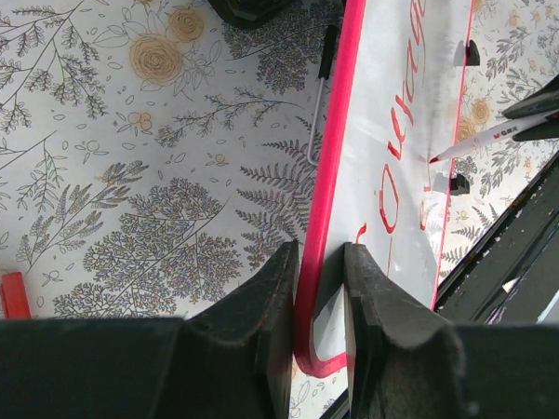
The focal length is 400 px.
- After spinning the image a full circle, would the small red cap @ x=15, y=307 lie left or right of centre?
- left
- Held up as a printed transparency and seen from its printed side, which side of the marker @ x=508, y=128 would the small red cap @ x=15, y=307 be on, right or left?
- left
